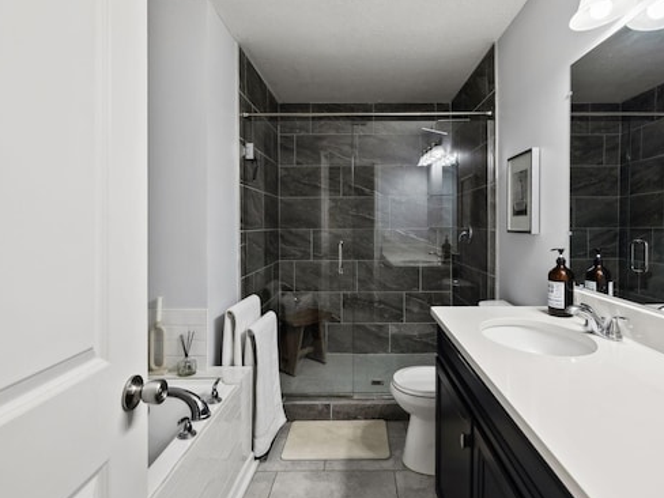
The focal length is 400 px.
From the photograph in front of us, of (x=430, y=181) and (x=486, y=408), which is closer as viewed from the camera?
(x=486, y=408)

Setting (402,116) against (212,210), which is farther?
(402,116)

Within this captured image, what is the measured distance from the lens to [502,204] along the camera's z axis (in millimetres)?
2222

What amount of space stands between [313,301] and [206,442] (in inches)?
66.3

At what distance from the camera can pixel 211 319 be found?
84.1 inches

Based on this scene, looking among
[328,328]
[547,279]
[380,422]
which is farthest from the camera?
[328,328]

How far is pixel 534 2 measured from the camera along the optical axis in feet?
5.88

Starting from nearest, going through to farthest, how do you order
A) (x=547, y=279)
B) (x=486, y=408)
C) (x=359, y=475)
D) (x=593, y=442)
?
(x=593, y=442) → (x=486, y=408) → (x=547, y=279) → (x=359, y=475)

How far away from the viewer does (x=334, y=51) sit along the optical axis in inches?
97.7

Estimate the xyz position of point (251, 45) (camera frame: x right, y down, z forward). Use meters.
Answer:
(-0.49, -1.24, 2.46)

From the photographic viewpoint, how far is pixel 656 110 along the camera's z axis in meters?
1.10

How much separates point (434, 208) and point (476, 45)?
1175 millimetres

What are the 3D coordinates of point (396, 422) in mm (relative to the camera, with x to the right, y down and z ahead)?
(431, 1136, 2626)

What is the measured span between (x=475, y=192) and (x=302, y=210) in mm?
1359

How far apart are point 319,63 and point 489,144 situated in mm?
1250

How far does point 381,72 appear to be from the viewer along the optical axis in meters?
2.80

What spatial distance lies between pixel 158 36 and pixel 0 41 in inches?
71.6

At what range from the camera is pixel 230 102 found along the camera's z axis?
2373mm

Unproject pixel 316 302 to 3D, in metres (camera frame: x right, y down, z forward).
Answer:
(-0.11, 0.42, 3.21)

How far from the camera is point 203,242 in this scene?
2.09 meters

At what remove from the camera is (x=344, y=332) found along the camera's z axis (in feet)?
10.3

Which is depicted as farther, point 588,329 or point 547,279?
point 547,279

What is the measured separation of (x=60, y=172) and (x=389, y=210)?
2.65 m
